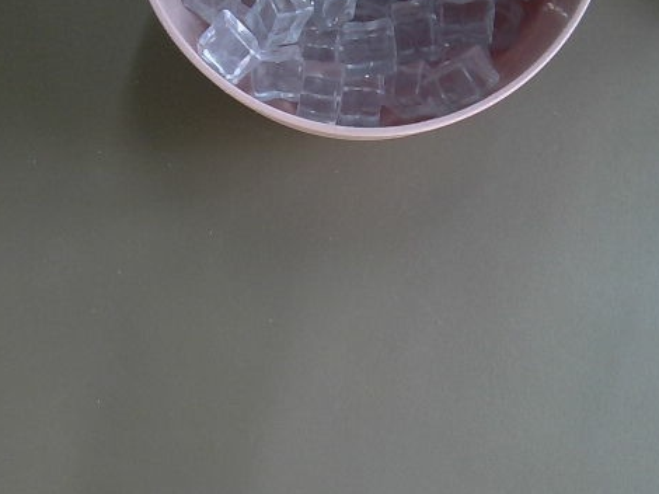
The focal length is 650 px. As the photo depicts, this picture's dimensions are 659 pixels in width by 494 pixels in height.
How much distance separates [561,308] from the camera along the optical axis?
14.06 inches

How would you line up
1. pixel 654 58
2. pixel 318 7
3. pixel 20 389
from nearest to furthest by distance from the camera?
pixel 318 7 < pixel 20 389 < pixel 654 58

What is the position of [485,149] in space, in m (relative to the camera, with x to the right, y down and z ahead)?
(0.086, -0.054, 0.362)

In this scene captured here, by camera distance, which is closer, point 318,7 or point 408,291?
point 318,7

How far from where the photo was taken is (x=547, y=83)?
366 millimetres

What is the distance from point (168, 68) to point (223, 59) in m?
0.087

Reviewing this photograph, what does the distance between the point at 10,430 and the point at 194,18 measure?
9.32 inches

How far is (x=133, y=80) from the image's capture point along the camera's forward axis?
35.9cm

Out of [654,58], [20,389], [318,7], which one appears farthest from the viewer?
[654,58]

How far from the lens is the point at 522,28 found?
0.303 meters

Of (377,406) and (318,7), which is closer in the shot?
(318,7)

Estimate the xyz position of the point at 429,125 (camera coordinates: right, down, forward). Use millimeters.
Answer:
(40, -49, 263)

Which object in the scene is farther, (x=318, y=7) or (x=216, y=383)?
(x=216, y=383)

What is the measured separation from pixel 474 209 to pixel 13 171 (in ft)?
0.840

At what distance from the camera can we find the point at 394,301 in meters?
0.354

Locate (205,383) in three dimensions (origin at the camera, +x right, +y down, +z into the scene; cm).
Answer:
(-6.7, 7.4, 34.8)

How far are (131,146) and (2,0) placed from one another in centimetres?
11.3

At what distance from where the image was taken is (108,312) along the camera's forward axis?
0.349 metres

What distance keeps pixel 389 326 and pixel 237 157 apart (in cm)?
12.4

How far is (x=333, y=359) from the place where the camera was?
13.82 inches

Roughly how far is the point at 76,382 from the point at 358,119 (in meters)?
0.205

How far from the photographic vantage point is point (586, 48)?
36.8 cm

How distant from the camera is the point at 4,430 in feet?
1.124
